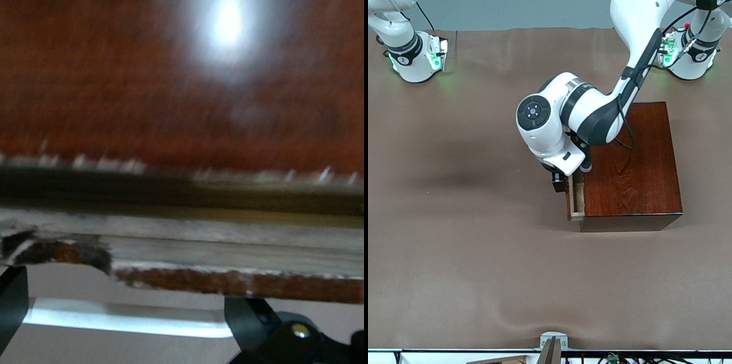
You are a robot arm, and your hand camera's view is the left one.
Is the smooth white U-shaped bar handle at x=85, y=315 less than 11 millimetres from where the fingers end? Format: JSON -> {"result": false}
